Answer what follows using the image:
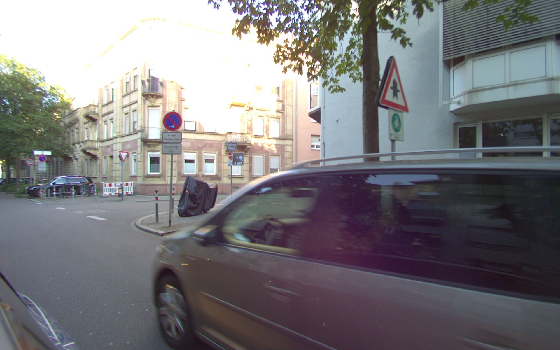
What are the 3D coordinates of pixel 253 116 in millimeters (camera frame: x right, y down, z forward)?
(-2046, -5105, 26709)

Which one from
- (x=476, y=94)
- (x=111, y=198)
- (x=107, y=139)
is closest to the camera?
(x=476, y=94)

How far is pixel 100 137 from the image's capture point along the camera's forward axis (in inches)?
1188

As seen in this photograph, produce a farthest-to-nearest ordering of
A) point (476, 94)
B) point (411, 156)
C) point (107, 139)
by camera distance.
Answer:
point (107, 139), point (476, 94), point (411, 156)

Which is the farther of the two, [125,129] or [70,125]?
[70,125]

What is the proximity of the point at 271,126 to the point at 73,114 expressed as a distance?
26.6 m

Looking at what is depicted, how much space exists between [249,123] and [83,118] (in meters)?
21.9

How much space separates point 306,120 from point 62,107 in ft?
92.8

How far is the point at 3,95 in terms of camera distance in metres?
29.2

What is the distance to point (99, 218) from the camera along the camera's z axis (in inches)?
425

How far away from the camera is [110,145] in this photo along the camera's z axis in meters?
28.4

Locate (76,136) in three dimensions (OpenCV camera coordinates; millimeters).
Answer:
(-24858, -4508, 36268)

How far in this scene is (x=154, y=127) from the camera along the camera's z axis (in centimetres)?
2340

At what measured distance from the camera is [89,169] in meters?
32.9

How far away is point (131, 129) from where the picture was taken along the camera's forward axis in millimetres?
25198

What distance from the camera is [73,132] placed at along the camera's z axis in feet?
121

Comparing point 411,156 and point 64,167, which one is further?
point 64,167

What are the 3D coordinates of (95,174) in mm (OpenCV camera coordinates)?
(-19388, 30, 31287)

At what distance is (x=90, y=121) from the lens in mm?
31232

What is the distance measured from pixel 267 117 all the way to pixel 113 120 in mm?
14935

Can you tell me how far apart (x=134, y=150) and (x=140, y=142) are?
1.61 metres

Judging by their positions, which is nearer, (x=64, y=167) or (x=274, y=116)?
(x=274, y=116)

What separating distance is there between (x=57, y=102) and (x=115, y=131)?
13265 mm
